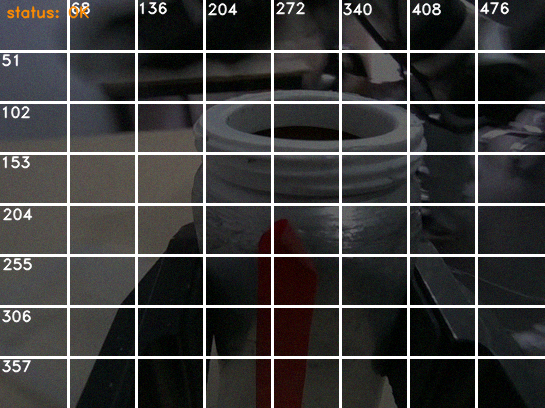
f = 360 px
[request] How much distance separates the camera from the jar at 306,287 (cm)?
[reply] 5.9 cm
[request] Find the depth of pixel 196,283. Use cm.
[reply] 6.7 cm
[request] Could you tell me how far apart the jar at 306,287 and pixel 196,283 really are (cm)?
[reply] 2.2 cm
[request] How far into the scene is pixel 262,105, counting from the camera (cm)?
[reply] 7.7 cm
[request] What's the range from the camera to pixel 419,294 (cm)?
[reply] 6.6 cm
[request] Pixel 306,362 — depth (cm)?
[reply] 6.6 cm
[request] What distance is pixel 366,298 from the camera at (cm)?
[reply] 6.2 cm
